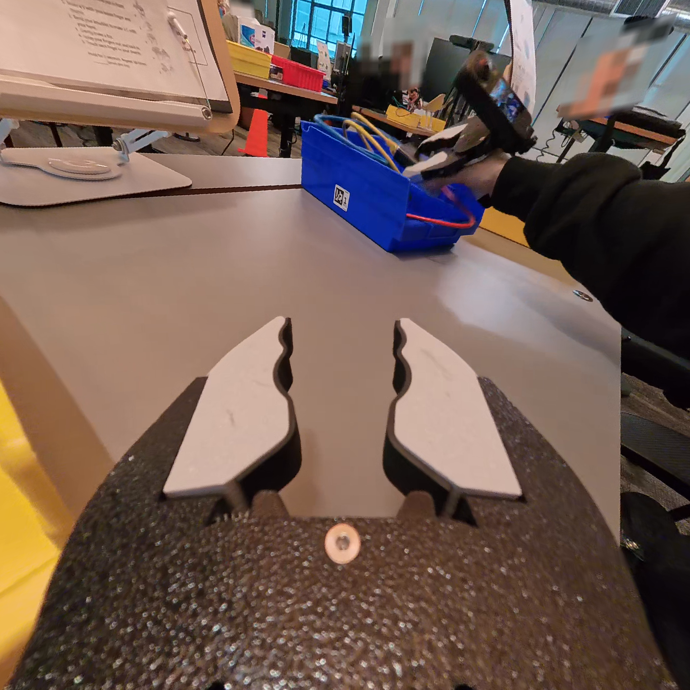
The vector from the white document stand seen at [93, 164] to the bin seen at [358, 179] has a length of 14.3 inches.
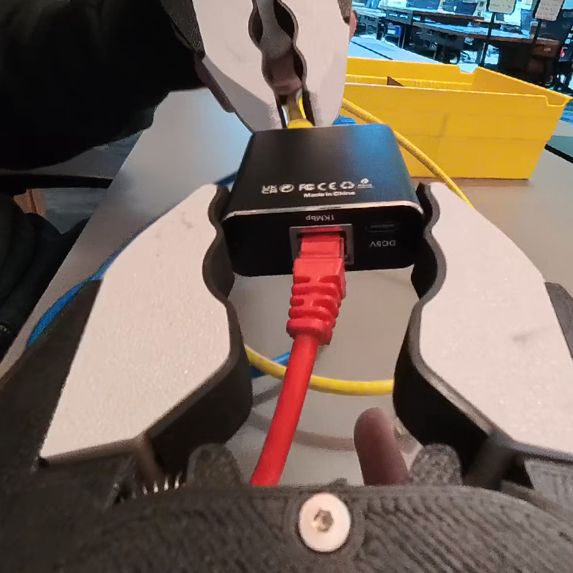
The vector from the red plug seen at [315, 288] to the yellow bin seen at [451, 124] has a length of 16.3 inches.
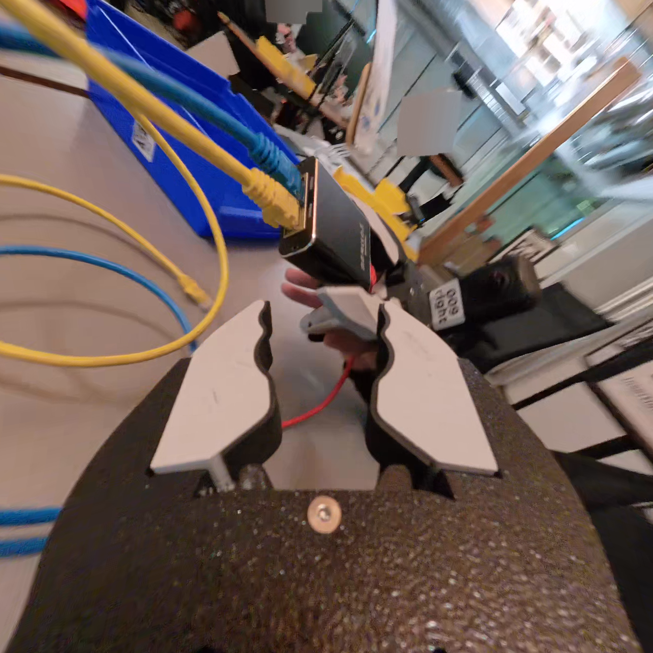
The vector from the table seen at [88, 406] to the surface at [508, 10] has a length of 230.9 inches.
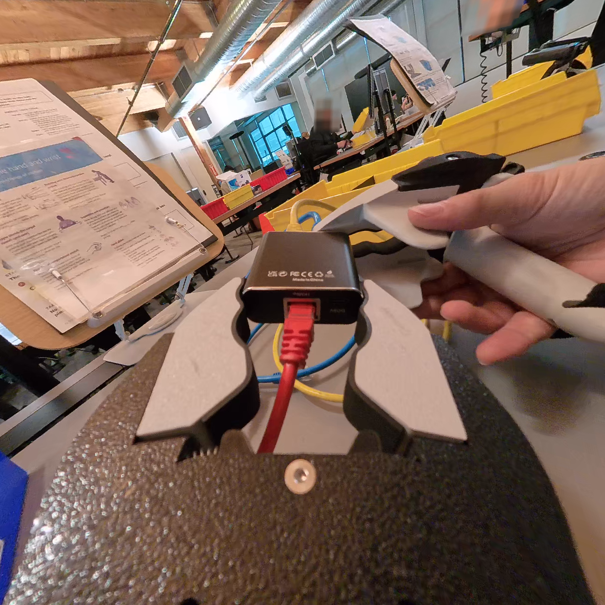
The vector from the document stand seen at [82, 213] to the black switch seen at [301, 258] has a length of 18.4 inches.
